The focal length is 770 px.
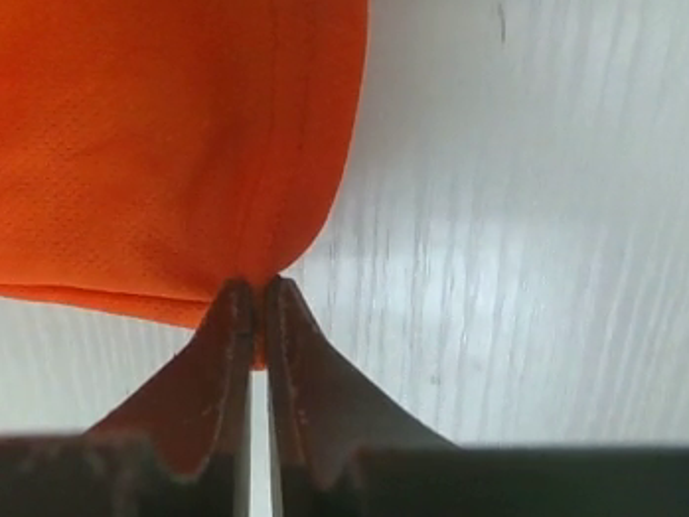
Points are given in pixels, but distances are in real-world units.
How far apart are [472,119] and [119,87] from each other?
2.48 inches

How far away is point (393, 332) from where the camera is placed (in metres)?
0.170

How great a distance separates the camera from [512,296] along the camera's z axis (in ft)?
0.532

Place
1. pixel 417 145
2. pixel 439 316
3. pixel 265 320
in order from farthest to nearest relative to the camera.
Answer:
1. pixel 439 316
2. pixel 417 145
3. pixel 265 320

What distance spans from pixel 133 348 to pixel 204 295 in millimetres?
33

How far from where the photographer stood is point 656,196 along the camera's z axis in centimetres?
14.6

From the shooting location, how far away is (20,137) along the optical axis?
13.7 centimetres

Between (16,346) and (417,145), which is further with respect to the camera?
(16,346)

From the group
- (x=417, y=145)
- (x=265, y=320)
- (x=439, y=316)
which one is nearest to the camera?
(x=265, y=320)

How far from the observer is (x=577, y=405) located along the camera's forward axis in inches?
7.09

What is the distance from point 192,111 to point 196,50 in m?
0.011

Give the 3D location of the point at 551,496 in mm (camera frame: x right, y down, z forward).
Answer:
(9, 10, 34)

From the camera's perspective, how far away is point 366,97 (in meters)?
0.136

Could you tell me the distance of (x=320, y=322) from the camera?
0.555 feet

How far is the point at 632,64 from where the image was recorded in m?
0.131

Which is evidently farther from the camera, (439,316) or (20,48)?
(439,316)

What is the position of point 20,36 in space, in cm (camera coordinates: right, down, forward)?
(-5.6, -3.9, 12.7)

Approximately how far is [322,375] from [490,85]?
64 millimetres

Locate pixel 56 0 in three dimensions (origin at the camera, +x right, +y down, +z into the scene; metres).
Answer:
(-0.049, -0.044, 0.124)

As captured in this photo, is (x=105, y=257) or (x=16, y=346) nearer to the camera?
(x=105, y=257)

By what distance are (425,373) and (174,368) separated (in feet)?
0.291

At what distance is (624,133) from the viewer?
0.139 meters

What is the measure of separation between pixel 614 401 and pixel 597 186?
0.057 m
